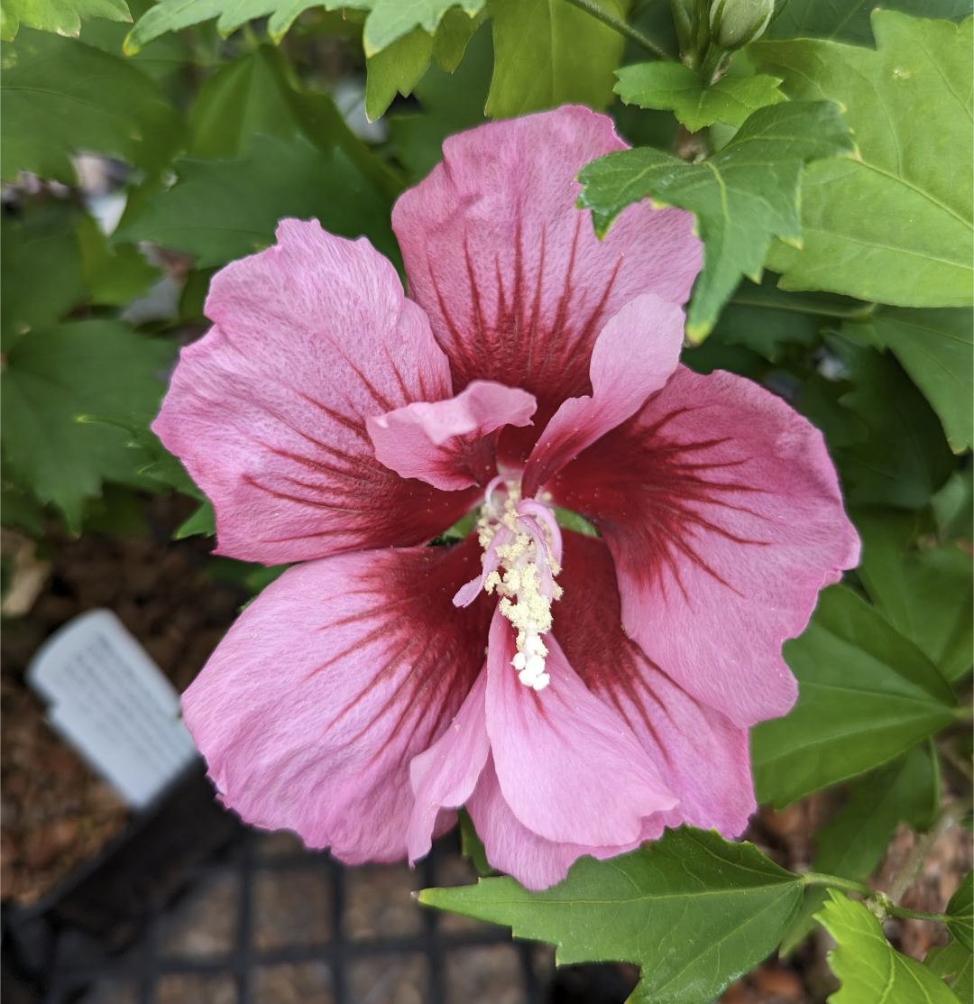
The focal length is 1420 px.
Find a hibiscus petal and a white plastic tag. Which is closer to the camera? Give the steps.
Hibiscus petal: pixel (716, 535), depth ≈ 20.0 cm
White plastic tag: pixel (114, 704), depth ≈ 31.7 cm
Compare the depths: 20.0 < 31.7
Closer: hibiscus petal
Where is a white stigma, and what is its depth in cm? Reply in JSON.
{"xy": [521, 574], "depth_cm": 21.5}
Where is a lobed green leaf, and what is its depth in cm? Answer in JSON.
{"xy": [725, 192], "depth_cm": 17.8}
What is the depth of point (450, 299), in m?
0.20
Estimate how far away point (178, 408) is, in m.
0.19
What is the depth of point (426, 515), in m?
0.22
